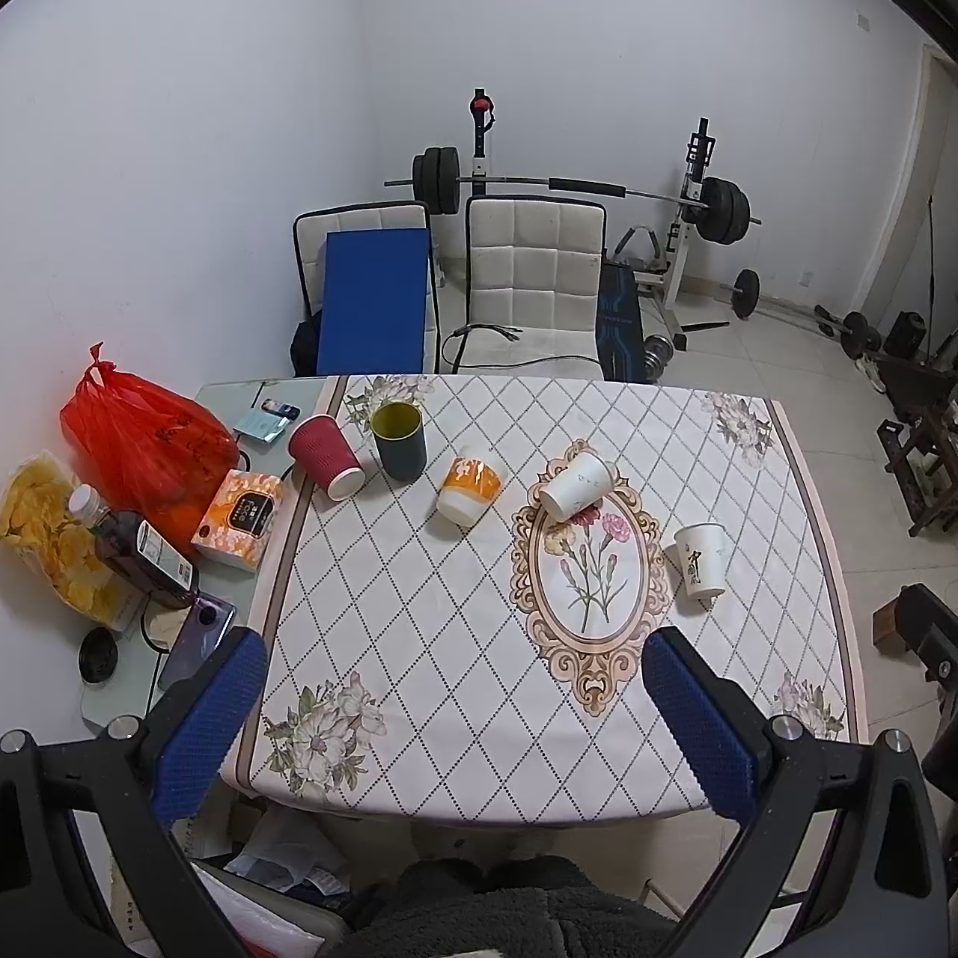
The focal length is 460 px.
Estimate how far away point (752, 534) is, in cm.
58.4
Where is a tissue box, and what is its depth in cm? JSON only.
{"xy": [233, 528], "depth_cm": 57.6}
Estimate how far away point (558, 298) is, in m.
1.25
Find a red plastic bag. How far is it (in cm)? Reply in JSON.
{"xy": [159, 454], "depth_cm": 55.0}
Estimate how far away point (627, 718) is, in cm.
46.3
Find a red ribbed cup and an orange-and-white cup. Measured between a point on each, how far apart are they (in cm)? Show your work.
Red ribbed cup: pixel (317, 444), depth ≈ 62.5 cm
Orange-and-white cup: pixel (471, 488), depth ≈ 57.8 cm
Gap across the image ≈ 22.1 cm
Depth gap = 62.5 − 57.8 = 4.7 cm
Straight-line distance = √(gap across the image² + depth gap²) = √(22.1² + 4.7²) = 22.6 cm
